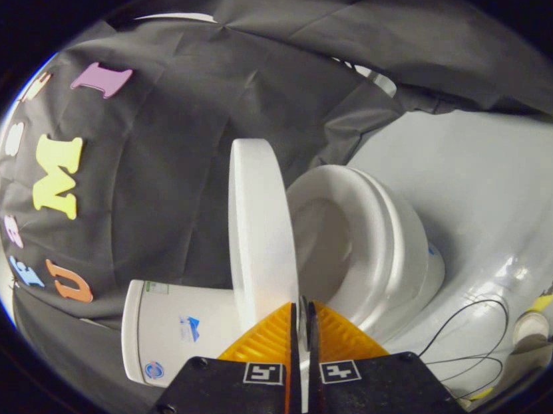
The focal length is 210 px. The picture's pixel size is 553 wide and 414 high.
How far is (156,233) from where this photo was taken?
0.92m

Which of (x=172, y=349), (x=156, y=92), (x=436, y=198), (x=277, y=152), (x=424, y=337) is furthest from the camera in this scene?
(x=277, y=152)

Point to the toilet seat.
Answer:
(375, 242)

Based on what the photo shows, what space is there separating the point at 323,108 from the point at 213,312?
1.01m

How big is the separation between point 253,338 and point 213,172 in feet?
3.08

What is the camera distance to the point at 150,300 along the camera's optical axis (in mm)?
436

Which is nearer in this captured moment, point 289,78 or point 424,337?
point 424,337

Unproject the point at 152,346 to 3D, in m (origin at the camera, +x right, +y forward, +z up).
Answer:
(-0.294, 0.307, -0.341)

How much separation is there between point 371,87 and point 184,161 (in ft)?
3.03

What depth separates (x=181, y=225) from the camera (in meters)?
0.97

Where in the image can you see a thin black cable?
(507, 318)

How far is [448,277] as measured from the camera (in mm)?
423

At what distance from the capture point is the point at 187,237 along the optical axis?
1005 mm

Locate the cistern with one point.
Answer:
[168,338]

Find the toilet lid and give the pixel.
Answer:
(261,222)

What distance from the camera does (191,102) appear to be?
77.6cm

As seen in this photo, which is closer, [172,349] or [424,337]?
[172,349]

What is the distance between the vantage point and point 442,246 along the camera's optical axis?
0.48 metres

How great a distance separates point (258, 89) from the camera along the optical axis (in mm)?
801

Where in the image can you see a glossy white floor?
(488, 203)

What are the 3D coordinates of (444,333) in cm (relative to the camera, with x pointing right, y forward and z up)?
(45.3, 34.4, -40.1)

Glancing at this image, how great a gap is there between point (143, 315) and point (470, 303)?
0.84 m
